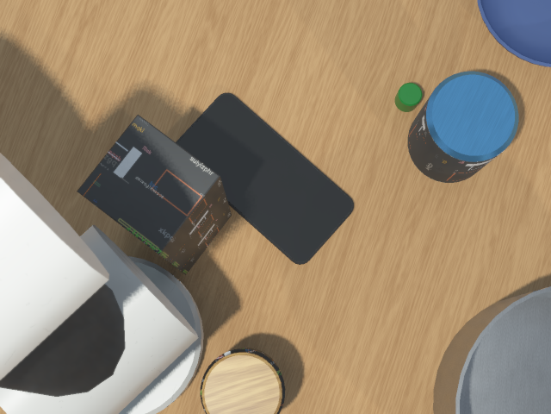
Q1. Let me know the depth of the can located at <462, 127>. (Unit: centimetres) Format: JSON
A1. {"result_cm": 74.6}

Q2. Could you estimate how far the cylinder located at <408, 97> is from the camera? (Unit: centimetres) Format: JSON
A2. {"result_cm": 83.6}

Q3. Can you tell me which is farther away, the surface at <442, 223> or the jar located at <243, 384>? Format: JSON
A3. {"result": "surface at <442, 223>"}

Q4. Is the box located at <159, 194> further back in the scene than the surface at <512, 389>? Format: JSON
A4. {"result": false}

Q5. Along the viewing direction, how far away is the surface at <503, 191>? (Unit: centimetres) Format: JSON
A5. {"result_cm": 85.1}

Q6. distance from the box located at <159, 194> to the can located at <462, 127>? (Unit: centimetres) Format: JSON
A6. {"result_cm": 25.7}

